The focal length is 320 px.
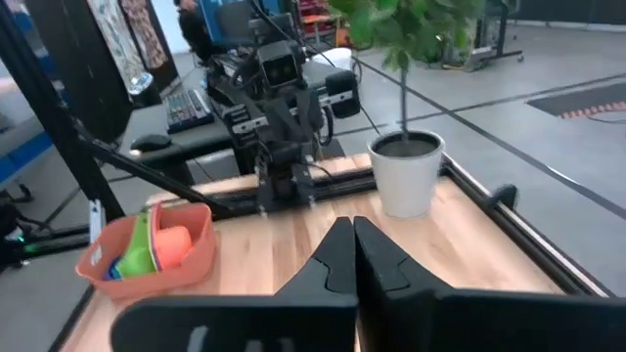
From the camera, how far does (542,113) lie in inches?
113.37

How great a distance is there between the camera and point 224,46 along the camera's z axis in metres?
1.271

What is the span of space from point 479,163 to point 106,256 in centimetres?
237.2

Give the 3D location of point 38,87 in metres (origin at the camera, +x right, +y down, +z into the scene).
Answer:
(-0.458, -0.147, 0.517)

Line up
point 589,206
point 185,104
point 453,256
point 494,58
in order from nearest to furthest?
point 453,256
point 185,104
point 589,206
point 494,58

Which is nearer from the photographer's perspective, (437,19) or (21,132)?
(437,19)

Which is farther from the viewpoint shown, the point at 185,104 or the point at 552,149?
the point at 552,149

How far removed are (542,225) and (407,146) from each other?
61.95 inches

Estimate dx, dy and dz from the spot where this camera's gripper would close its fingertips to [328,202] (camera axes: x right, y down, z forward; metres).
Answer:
(0.010, 0.036, 0.583)

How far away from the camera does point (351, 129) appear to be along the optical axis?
3195mm

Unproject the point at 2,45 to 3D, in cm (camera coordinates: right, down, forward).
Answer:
(-47.6, -19.9, 47.9)

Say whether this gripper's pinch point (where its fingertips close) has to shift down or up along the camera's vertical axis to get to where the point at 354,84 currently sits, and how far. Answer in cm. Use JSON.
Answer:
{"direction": "up", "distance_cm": 14.8}

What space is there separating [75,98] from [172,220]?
11.553ft

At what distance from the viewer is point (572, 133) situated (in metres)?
2.521

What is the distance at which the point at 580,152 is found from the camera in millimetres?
2280

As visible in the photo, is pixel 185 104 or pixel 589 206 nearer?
pixel 185 104

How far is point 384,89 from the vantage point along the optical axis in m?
4.141

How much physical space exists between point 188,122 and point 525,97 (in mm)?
3429

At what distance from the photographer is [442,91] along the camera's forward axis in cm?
375.8

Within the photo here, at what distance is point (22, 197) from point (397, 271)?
3830 millimetres

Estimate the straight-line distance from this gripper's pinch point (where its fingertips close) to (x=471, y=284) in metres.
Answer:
0.439

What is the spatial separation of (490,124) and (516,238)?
105.48 inches

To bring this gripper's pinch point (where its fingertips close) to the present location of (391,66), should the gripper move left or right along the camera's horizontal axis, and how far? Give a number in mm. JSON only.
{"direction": "right", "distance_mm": 98}

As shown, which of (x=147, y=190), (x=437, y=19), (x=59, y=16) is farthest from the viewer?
(x=59, y=16)

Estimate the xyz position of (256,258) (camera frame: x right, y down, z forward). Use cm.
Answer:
(-11.1, 14.6, 57.7)

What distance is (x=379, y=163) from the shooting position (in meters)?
0.559

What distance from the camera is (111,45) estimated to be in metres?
4.128
